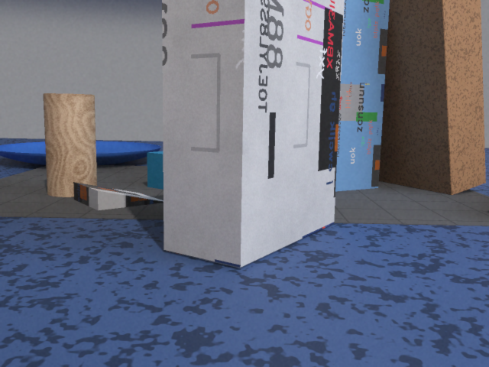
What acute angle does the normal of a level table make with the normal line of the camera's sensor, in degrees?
81
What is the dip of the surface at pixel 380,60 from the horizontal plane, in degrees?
90
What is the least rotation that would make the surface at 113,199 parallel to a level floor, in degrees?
90
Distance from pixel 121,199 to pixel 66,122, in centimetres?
8
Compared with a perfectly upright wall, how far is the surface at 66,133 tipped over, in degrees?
0
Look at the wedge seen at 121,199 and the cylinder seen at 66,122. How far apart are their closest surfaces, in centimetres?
1
